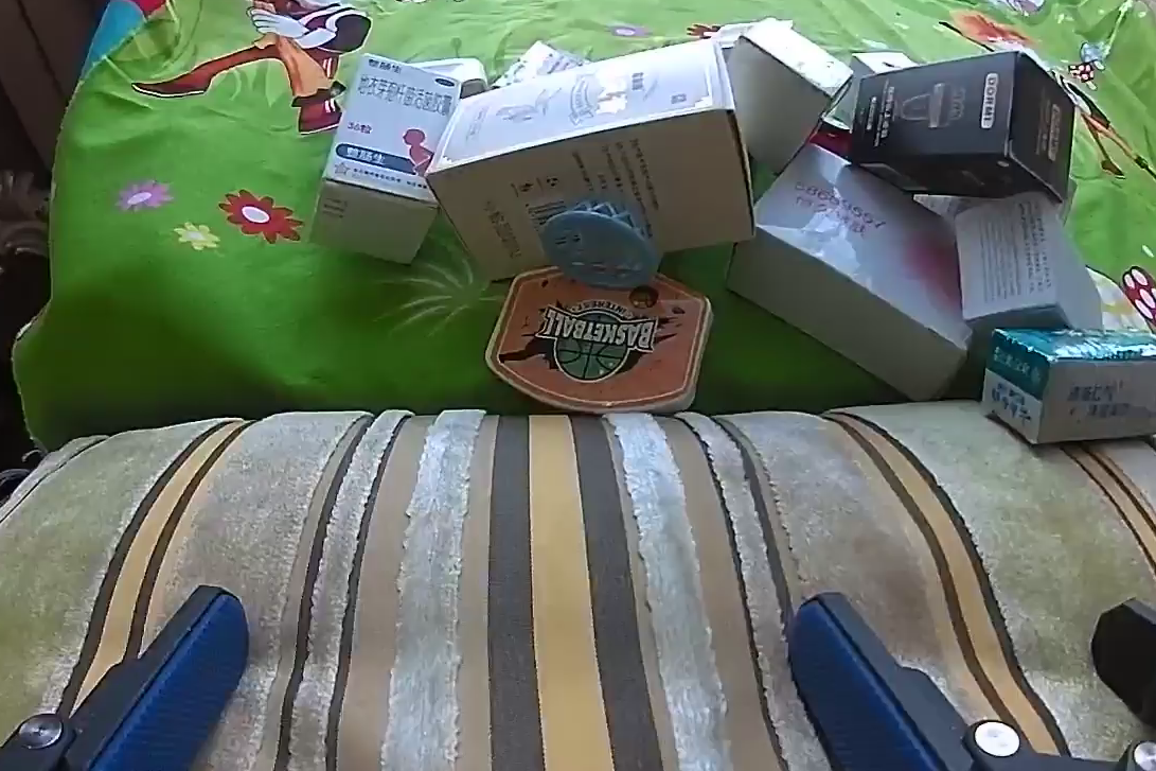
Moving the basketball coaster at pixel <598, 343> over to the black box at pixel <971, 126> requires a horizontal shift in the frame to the right.
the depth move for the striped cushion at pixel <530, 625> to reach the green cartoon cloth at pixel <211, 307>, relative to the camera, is farther
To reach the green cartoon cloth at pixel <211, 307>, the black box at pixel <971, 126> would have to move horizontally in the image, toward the left.
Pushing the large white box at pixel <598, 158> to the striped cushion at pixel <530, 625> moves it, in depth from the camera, closer
